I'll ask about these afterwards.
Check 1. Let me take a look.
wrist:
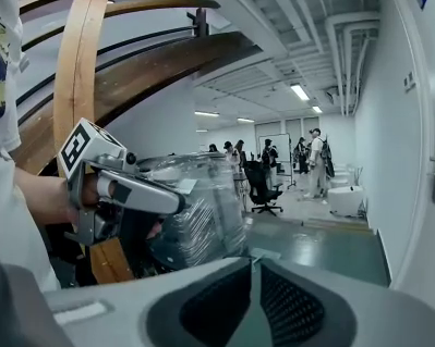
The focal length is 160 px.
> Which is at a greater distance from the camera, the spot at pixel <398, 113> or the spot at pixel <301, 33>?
spot at pixel <301, 33>
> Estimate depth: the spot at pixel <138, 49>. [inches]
38.2
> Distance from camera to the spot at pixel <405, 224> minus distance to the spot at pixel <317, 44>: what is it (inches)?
-32.1
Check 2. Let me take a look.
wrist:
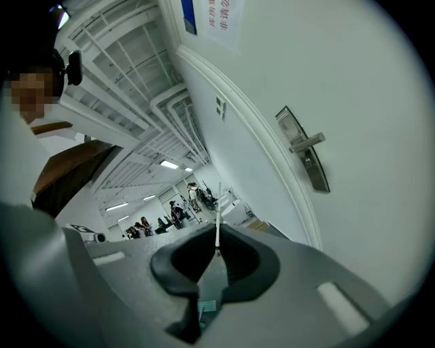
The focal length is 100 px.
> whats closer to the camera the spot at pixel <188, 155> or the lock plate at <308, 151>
lock plate at <308, 151>
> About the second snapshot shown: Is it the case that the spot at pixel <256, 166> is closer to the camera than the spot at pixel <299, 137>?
no
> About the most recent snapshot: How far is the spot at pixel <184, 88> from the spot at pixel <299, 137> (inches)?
58.8
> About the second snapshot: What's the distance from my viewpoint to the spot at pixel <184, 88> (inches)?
43.2
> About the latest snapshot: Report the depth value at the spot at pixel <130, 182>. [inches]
100.6
